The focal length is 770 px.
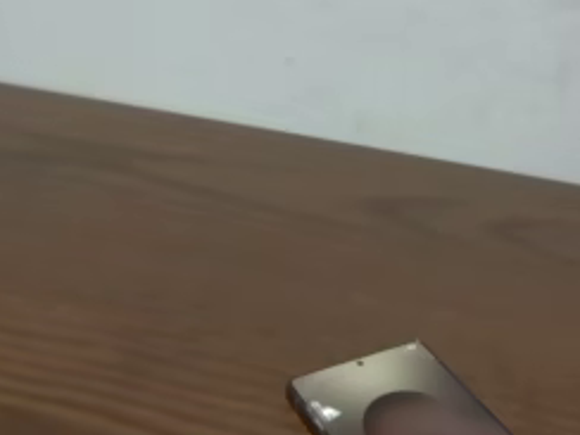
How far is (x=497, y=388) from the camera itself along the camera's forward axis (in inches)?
14.70

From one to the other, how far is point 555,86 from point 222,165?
0.260 metres

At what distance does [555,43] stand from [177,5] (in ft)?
0.944

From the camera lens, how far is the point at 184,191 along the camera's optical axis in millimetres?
526

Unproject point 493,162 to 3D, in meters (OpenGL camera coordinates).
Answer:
(0.166, 0.044, -0.620)

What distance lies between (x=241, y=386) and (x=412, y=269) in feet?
0.488

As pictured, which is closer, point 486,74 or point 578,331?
point 578,331

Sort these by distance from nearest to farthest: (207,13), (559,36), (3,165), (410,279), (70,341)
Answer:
(70,341), (410,279), (3,165), (559,36), (207,13)

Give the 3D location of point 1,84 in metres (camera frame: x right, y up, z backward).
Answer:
(-0.231, 0.107, -0.655)

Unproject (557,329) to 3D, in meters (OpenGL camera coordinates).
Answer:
(0.152, -0.063, -0.422)

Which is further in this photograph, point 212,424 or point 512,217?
point 512,217

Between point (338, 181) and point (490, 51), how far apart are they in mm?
155

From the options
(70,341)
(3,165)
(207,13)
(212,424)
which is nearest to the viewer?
(212,424)

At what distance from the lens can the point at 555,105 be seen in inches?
23.17

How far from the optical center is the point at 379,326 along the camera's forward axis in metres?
0.412

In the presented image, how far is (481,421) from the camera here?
339mm

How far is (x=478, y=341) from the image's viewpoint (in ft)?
1.338

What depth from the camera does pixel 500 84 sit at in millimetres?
589

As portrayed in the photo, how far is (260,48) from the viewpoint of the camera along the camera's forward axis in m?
0.611

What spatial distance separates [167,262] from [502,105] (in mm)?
300

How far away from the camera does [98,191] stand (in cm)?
51.4
